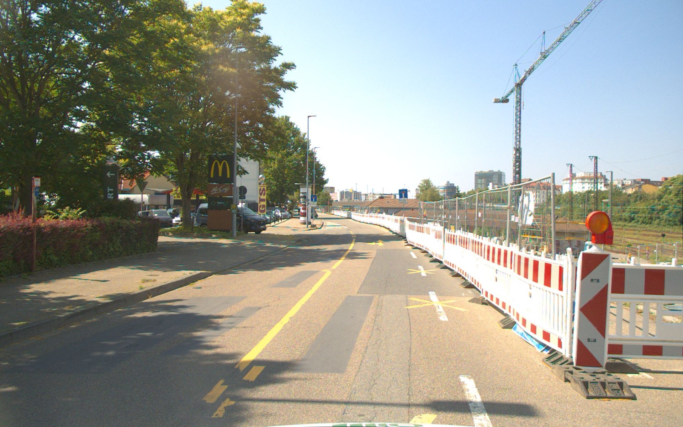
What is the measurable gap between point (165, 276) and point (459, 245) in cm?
716

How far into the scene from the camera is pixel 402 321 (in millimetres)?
8174

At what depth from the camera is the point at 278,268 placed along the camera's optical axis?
16.5 metres

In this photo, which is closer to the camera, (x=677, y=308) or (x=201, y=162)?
(x=677, y=308)

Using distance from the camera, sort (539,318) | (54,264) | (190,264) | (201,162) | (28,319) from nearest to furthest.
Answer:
1. (539,318)
2. (28,319)
3. (54,264)
4. (190,264)
5. (201,162)

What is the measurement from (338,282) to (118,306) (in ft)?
15.4

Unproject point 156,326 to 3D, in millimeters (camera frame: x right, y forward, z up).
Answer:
(-2608, 7873, -1523)

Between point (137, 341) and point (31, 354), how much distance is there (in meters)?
1.14

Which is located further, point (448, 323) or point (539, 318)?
point (448, 323)

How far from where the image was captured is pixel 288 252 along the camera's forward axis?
2413cm

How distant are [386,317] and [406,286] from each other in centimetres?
353

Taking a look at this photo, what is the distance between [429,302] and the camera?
9.85 meters

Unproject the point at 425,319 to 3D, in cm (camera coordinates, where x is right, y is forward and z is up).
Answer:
(113, 827, -150)

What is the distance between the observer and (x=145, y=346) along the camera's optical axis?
6704mm

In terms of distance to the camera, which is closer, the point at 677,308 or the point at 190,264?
the point at 677,308

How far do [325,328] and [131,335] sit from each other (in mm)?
2503

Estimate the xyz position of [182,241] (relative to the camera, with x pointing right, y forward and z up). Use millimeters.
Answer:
(-7976, 27859, -1452)

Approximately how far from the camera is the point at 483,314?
888 centimetres

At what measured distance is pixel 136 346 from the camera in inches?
263

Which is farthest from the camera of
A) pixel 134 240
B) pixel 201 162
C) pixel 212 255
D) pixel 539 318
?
pixel 201 162

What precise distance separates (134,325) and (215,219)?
85.6 feet

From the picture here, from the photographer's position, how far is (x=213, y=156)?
3206 cm

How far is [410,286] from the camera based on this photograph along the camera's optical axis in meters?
12.0
